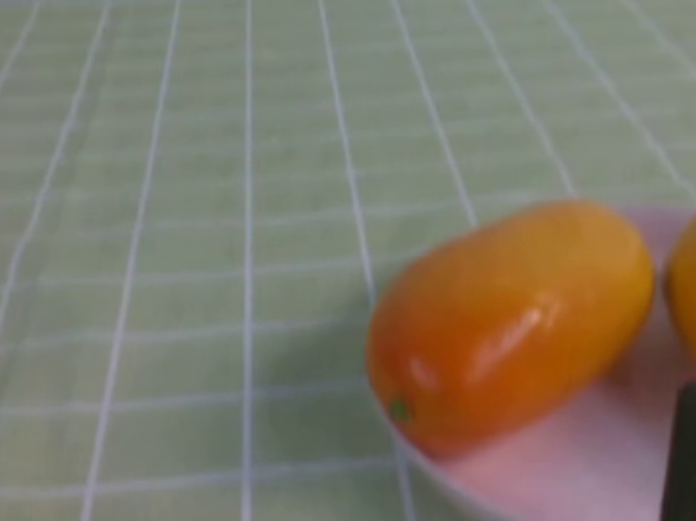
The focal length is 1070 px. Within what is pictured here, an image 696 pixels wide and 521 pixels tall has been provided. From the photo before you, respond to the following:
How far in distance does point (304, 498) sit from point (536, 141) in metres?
0.256

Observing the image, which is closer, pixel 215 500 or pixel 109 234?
pixel 215 500

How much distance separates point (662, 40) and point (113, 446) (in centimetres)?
41.5

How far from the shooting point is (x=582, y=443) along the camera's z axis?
1.110ft

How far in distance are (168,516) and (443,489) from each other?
0.273 feet

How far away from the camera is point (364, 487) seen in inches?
13.03

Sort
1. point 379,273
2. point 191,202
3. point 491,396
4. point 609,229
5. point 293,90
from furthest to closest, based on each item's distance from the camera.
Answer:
point 293,90, point 191,202, point 379,273, point 609,229, point 491,396

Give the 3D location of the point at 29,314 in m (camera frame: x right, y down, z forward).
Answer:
(-0.125, 0.021, 0.423)

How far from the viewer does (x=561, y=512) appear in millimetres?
315

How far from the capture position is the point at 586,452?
33.5cm

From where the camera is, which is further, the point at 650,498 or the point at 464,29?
the point at 464,29

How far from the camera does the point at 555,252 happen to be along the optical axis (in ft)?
1.091

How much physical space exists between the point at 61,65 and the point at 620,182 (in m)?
0.347

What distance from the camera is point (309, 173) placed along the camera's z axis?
50.9cm

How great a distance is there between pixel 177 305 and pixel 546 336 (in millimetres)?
165

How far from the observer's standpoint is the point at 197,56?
2.128ft

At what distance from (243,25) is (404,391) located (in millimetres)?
433

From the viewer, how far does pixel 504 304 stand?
31.3 cm

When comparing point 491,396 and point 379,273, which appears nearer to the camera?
point 491,396

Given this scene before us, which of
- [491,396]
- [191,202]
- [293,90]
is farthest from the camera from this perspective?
[293,90]

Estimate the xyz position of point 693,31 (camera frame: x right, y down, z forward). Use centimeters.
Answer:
(20.2, -13.4, 63.1)

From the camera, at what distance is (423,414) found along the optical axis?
307 mm

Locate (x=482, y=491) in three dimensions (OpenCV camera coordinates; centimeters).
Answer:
(4.0, 6.9, 32.3)
